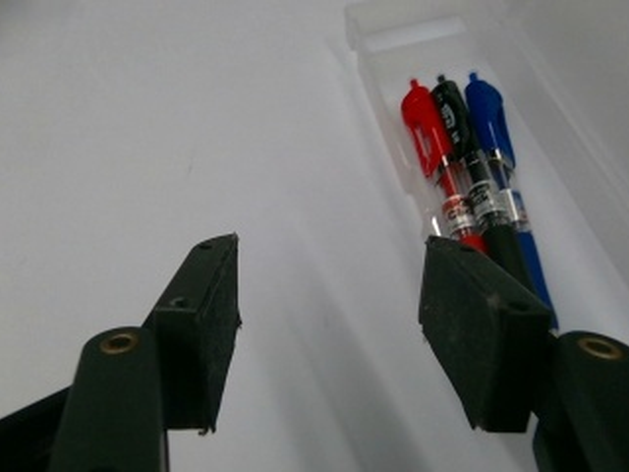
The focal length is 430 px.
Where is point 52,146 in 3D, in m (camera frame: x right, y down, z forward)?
(-0.147, -0.050, 0.229)

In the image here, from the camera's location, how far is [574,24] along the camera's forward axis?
0.798ft

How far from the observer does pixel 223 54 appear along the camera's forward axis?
0.254m

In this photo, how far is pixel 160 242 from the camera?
0.195 meters

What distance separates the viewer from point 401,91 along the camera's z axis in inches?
8.99

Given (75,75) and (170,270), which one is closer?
(170,270)

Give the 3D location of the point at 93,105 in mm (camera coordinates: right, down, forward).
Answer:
(-130, -77, 242)

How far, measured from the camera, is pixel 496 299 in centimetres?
7.4

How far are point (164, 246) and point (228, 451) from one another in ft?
0.303

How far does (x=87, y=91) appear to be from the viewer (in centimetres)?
24.8

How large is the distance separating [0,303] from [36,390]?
48 mm

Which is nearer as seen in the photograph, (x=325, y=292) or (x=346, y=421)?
(x=346, y=421)

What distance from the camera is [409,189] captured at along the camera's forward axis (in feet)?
0.654

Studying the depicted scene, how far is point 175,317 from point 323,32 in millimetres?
233

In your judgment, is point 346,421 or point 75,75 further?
point 75,75

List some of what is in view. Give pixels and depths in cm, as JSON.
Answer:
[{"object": "red pen", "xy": [435, 156], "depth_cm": 19.2}, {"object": "blue pen", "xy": [494, 152], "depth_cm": 19.3}, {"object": "black pen", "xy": [462, 148], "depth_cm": 19.0}]

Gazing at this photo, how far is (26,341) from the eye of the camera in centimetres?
17.6

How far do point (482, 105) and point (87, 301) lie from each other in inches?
7.99
